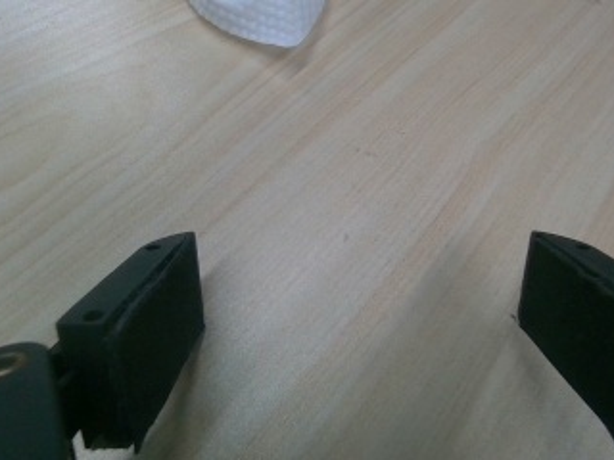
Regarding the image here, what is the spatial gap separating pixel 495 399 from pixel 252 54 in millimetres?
133

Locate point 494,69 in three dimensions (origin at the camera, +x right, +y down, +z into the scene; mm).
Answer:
(71, -61, 156)

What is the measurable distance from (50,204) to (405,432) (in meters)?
0.109

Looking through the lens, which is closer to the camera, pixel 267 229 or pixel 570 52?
pixel 267 229

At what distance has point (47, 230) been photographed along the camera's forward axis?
11.2 centimetres

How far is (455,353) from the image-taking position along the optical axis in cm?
10.3

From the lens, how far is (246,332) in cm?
10.2

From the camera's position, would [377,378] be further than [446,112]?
No

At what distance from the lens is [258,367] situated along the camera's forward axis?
99 millimetres

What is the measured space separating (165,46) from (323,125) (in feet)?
0.213

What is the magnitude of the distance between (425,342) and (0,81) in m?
0.152

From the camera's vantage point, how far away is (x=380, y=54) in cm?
15.5

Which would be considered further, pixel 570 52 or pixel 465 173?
pixel 570 52

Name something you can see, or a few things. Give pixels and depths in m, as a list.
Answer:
- tissue (259, 20): 0.147 m

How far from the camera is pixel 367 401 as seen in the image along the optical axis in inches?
3.80

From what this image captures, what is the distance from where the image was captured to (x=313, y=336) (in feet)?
0.338

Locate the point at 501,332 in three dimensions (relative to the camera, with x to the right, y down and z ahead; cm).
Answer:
(5.1, 2.7, 10.6)

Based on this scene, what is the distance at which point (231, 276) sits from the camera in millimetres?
109
